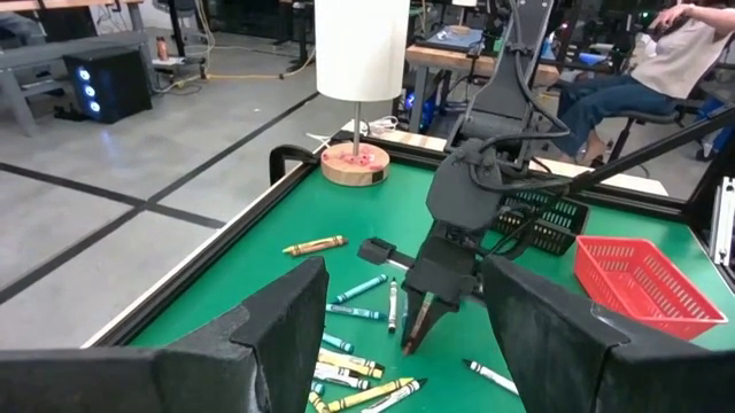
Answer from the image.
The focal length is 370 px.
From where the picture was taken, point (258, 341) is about 6.0 cm away.
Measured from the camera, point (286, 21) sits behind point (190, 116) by 110.6 cm.
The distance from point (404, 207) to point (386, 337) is 27.8 cm.
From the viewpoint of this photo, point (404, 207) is 66.0 cm away.
